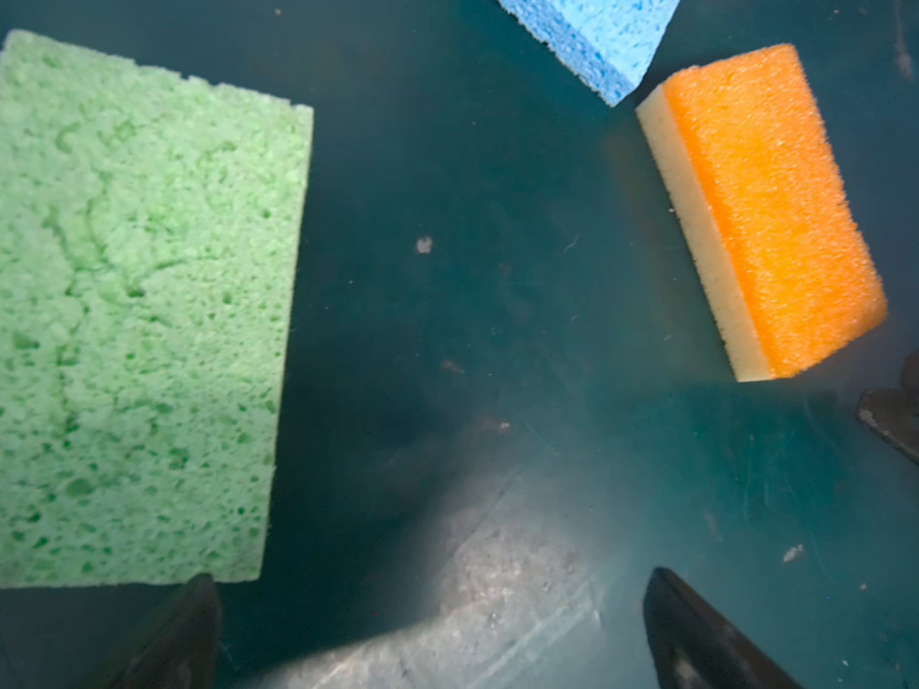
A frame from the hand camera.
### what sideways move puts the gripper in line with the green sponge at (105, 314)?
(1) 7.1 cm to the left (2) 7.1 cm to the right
1

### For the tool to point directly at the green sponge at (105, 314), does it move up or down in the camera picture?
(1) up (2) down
1

